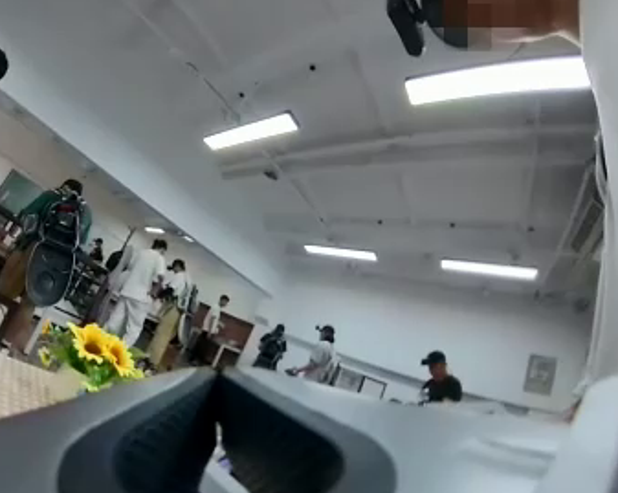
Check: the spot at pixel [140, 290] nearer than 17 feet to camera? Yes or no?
Yes
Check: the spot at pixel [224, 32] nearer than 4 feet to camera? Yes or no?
No
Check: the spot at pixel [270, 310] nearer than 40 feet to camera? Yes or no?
Yes
